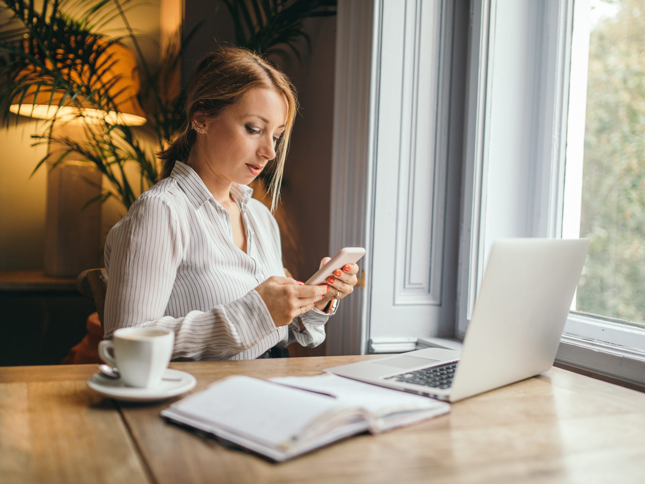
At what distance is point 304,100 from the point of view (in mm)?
2356

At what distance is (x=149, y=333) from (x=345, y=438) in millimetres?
317

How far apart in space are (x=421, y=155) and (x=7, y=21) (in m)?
2.45

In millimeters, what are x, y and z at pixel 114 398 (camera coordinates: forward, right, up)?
(756, -281, -212)

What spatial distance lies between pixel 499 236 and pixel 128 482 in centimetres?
133

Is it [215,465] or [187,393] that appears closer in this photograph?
[215,465]

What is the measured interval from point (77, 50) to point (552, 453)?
227cm

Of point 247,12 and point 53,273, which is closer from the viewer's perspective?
point 247,12

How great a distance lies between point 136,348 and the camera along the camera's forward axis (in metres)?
0.72

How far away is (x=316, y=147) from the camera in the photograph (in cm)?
221

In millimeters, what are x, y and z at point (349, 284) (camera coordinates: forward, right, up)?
(1252, 60, -94)

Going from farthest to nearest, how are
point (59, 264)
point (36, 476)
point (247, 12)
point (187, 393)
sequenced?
point (59, 264), point (247, 12), point (187, 393), point (36, 476)

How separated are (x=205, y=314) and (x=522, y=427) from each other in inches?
24.1

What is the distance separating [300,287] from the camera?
108 centimetres

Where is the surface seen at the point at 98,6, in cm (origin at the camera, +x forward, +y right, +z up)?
(214, -85, 90)

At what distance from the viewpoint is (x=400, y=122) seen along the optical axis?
5.49 feet

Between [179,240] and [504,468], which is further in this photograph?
[179,240]

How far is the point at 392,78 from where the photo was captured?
1.66m

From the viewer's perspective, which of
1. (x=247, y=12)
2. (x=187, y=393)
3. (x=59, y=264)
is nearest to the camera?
(x=187, y=393)

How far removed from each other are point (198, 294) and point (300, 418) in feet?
2.20

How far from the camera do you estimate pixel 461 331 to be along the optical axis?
169 cm

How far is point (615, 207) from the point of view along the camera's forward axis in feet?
4.57

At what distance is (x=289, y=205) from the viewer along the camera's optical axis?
2.46 meters
